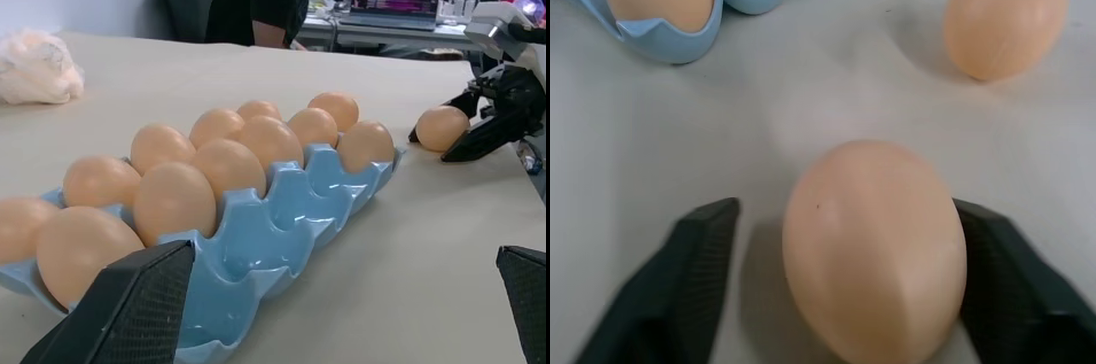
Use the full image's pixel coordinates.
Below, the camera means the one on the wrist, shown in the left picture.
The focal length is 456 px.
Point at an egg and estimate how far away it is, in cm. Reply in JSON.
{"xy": [442, 127], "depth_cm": 38.5}
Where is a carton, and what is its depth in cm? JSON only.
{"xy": [248, 252], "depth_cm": 21.3}
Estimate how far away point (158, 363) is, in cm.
8.1
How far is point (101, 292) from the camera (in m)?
0.072
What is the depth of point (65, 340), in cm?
6.2
